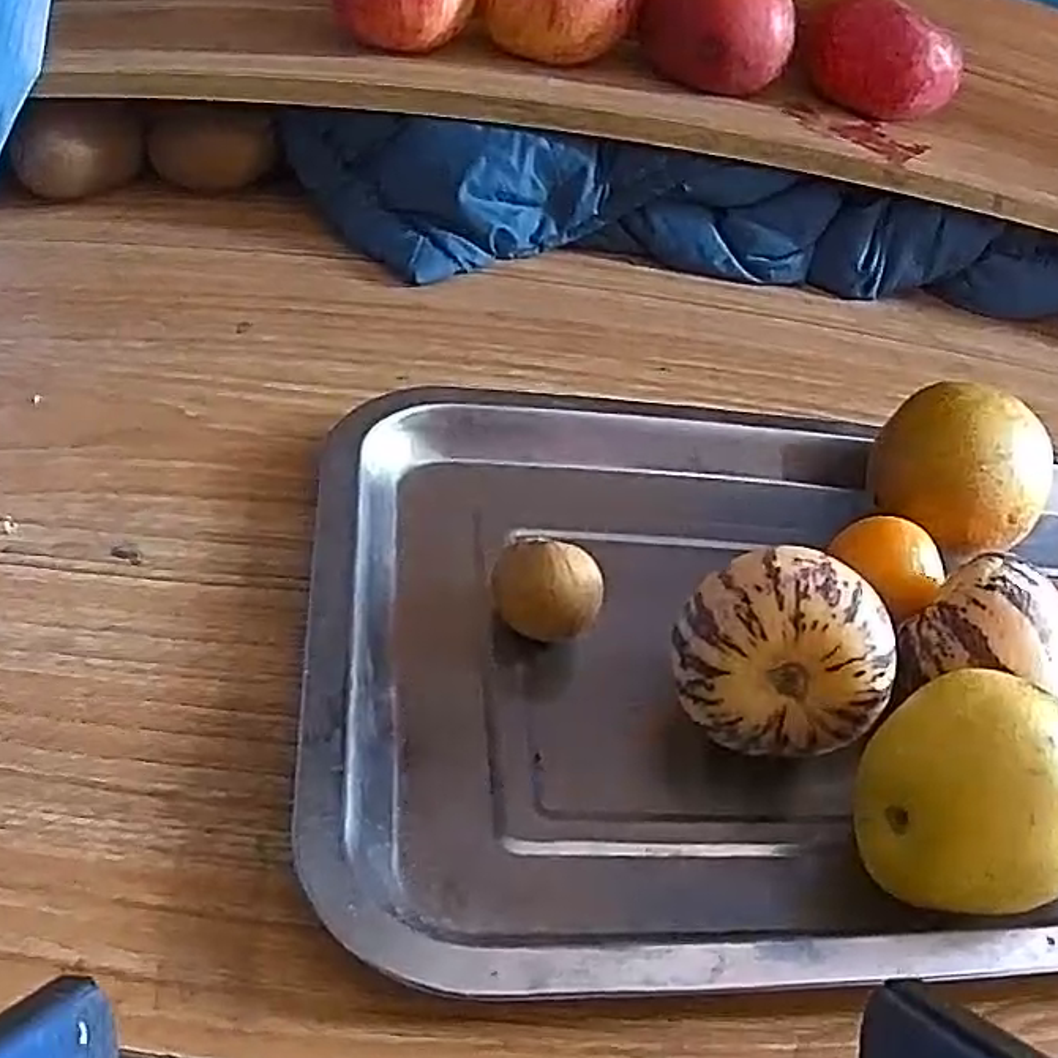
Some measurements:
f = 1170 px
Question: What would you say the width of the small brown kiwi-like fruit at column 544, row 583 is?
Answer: Roughly 1.1in.

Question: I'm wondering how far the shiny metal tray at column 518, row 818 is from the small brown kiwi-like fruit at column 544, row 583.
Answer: Roughly 2.4in.

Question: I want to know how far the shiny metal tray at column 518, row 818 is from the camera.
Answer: Roughly 10.4in.

